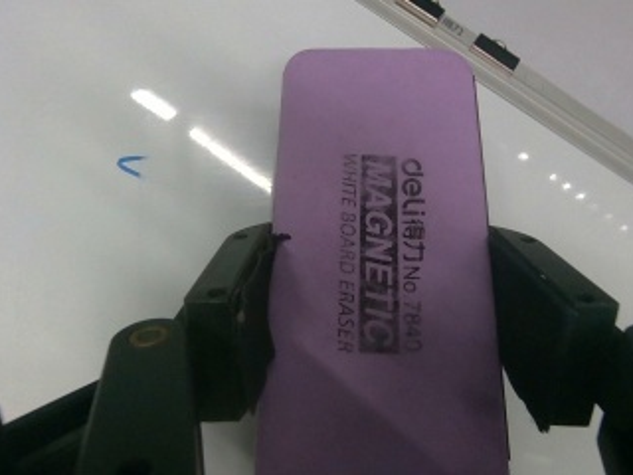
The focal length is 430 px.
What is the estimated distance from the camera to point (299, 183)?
0.295 ft

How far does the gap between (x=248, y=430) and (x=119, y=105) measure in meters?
0.102

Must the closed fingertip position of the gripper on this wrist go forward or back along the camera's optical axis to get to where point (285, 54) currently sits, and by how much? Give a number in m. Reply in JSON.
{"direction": "forward", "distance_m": 0.036}

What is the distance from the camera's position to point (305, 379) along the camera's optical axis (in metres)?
0.081

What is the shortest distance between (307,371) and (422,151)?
5.0cm

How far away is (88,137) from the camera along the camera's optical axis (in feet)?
0.424

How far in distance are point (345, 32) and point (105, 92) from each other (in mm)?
83

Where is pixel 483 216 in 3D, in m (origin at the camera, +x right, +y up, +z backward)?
(0.034, 0.004, -0.086)

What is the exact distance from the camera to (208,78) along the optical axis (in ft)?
0.461

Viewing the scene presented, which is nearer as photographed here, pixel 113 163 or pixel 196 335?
pixel 196 335

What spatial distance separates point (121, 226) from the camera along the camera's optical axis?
122 mm

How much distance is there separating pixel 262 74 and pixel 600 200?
0.420 ft

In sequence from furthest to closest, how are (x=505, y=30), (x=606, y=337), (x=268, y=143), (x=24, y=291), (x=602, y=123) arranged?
(x=505, y=30) → (x=602, y=123) → (x=268, y=143) → (x=24, y=291) → (x=606, y=337)

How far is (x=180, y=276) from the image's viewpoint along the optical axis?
12.0cm

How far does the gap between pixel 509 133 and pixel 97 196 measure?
0.137m

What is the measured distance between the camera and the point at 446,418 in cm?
7.7

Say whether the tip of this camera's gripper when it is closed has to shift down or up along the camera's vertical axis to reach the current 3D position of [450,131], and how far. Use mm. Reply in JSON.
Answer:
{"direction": "up", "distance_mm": 29}

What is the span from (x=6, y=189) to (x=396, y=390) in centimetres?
11.7

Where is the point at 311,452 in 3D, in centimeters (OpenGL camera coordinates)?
(-0.1, -3.9, -7.8)

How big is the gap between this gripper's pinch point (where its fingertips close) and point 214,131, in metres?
0.065

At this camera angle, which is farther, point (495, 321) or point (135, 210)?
point (135, 210)

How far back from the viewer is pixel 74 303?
4.52 inches

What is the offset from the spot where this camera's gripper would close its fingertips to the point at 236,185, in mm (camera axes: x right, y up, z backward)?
(-38, 22, -19)

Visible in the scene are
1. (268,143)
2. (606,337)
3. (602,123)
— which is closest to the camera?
(606,337)

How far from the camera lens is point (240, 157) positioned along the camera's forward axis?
5.27 inches

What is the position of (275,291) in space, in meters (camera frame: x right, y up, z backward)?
(-0.008, -0.011, -0.086)

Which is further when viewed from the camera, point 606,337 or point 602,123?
point 602,123
